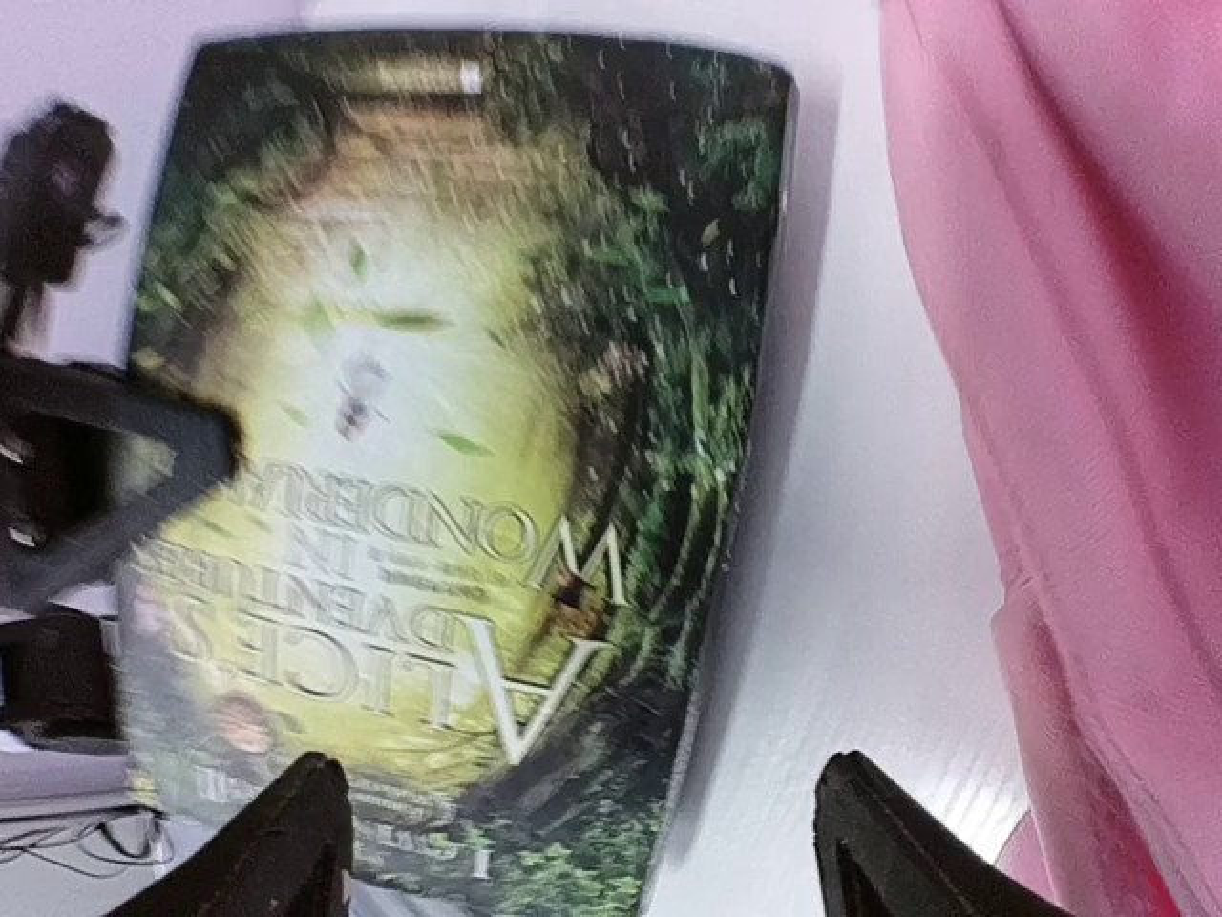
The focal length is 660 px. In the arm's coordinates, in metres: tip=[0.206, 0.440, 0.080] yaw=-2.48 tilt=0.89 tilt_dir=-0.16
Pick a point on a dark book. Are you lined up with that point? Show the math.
Dark book: pixel (461, 266)
Spot straight below the gripper: (801, 698)
Error right in the picture ≈ -0.036 m
Error up in the picture ≈ 0.095 m
Picture right, in the arm's axes = (cos(yaw), sin(yaw)) = (cos(-2.48), sin(-2.48)) = (-0.789, -0.614)
Picture up, in the arm's axes = (-sin(yaw), cos(yaw)) = (0.614, -0.789)
Move = error right × picture right + error up × picture up = -0.036 × (-0.789, -0.614) + 0.095 × (0.614, -0.789) = (0.087, -0.053) m
Target = tip + move = (0.206, 0.440) + (0.087, -0.053) = (0.293, 0.387) m
Distance to move = √(0.087² + (-0.053)²) = 0.102 m
Lined up (within 0.02 m)? 0.102 ≥ 0.02, so no
